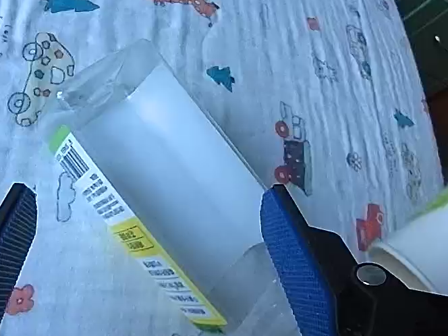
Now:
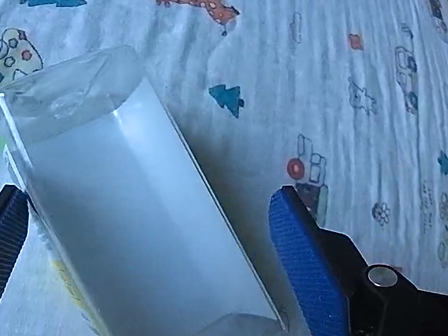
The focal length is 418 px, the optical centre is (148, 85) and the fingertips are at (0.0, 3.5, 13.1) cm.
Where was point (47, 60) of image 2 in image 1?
[77, 57]
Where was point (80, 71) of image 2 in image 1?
[109, 66]
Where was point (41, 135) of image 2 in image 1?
[84, 120]
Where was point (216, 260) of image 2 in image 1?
[237, 204]
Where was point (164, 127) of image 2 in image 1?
[184, 101]
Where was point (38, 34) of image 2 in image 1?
[65, 36]
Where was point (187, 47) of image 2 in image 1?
[184, 38]
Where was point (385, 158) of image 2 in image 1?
[350, 117]
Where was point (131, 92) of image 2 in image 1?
[143, 79]
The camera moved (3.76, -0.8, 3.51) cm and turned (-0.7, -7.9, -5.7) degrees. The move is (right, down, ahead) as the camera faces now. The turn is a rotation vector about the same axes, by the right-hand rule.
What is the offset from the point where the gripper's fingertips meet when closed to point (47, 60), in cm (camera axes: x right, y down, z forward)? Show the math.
Same point in image 1: (77, 57)
Lens distortion: small
With the camera's turn undone = (77, 57) rotated by (0.7, 7.9, 5.7) degrees = (138, 48)
Parallax in x = 138 - 47 = 91 px
Pixels from centre = 138 - 148 = -10 px
Depth = (focal length * move right - pixels from centre * move ahead) / parallax = (418 * 3.76 - (-10) * 3.51) / 91 = (1571.68 - (-35.1)) / 91 = 1606.78 / 91 = 17.7 cm
Right of the camera = (x - centre x) * depth / focal length = (47 - 148) * 17.7 / 418 = -4.3 cm
Down from the camera = (y - centre y) * depth / focal length = (60 - 85) * 17.7 / 418 = -1.1 cm
Offset = (right, down, depth) - fingertips = (-4.3, -1.1, 17.7) - (0.0, 3.5, 13.1) = (-4.3, -4.6, 4.6) cm
Between the fingers? no
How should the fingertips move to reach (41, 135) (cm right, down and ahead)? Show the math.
Same point in image 1: (84, 120)
Lens distortion: small
With the camera's turn undone = (84, 120) rotated by (0.7, 7.9, 5.7) degrees = (139, 111)
Parallax in x = 139 - 41 = 98 px
Pixels from centre = 139 - 148 = -9 px
Depth = (focal length * move right - pixels from centre * move ahead) / parallax = (418 * 3.76 - (-9) * 3.51) / 98 = (1571.68 - (-31.59)) / 98 = 1603.27 / 98 = 16.4 cm
Right of the camera = (x - centre x) * depth / focal length = (41 - 148) * 16.4 / 418 = -4.2 cm
Down from the camera = (y - centre y) * depth / focal length = (135 - 85) * 16.4 / 418 = 2.0 cm
Offset = (right, down, depth) - fingertips = (-4.2, 2.0, 16.4) - (0.0, 3.5, 13.1) = (-4.2, -1.5, 3.3) cm
Between the fingers? no
